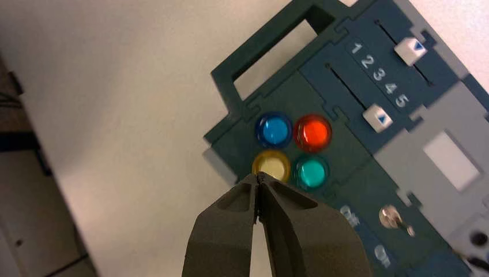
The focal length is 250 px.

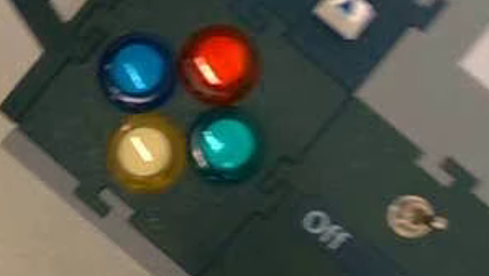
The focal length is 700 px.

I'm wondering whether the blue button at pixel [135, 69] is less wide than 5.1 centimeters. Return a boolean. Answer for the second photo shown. true
